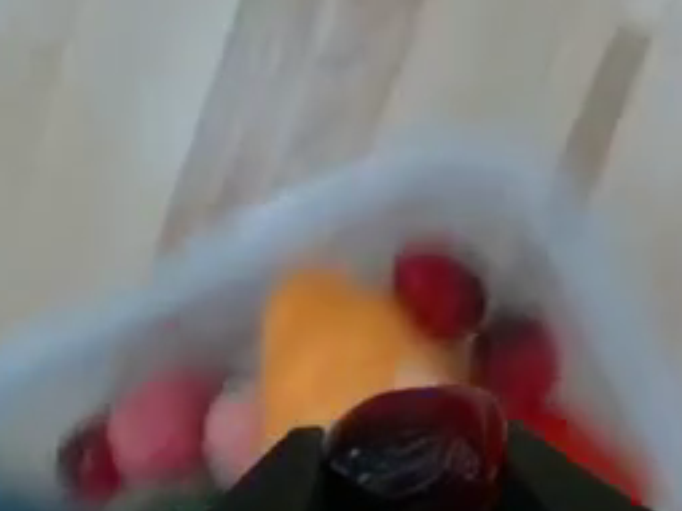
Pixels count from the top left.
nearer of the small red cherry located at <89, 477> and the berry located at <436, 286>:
berry
